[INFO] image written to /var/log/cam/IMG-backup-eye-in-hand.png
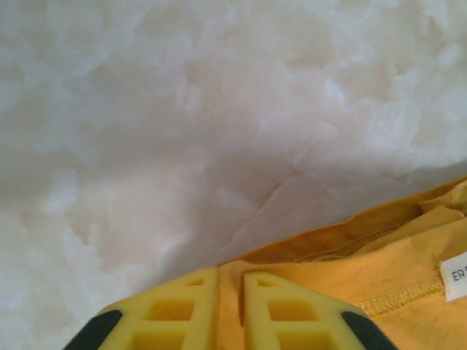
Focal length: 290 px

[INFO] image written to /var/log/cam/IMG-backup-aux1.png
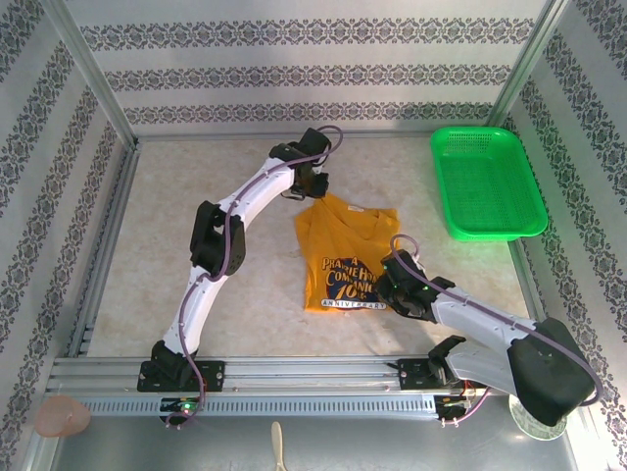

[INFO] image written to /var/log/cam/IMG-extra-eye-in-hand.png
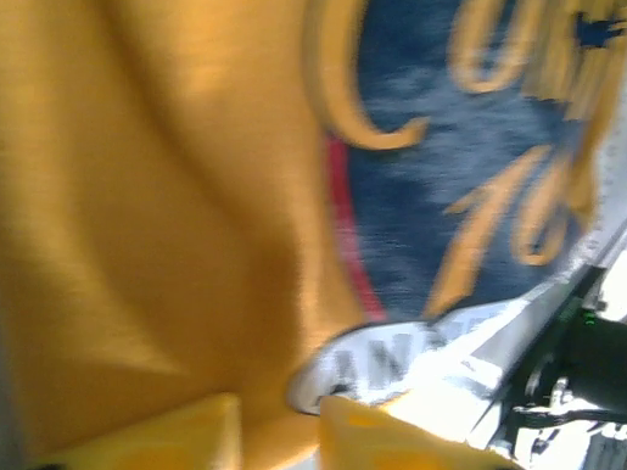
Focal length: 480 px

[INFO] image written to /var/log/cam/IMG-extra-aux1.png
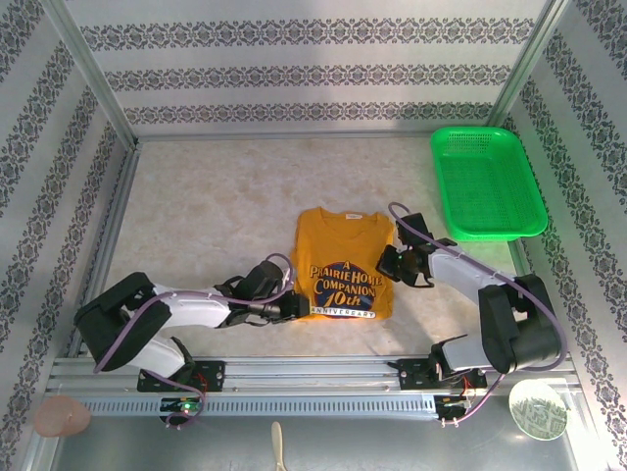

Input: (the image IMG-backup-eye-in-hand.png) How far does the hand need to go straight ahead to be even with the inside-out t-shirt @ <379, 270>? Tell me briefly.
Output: The inside-out t-shirt @ <379, 270> is 0.031 m ahead.
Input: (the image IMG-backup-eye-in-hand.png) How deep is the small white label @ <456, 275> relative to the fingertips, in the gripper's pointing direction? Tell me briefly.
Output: 0.029 m or so.
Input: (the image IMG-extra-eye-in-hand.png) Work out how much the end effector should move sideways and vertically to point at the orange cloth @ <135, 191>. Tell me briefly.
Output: Move the gripper 0.021 m to the left and 0.048 m up.
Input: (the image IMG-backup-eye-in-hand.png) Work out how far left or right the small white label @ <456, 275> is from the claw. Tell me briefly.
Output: Around 0.104 m to the right.
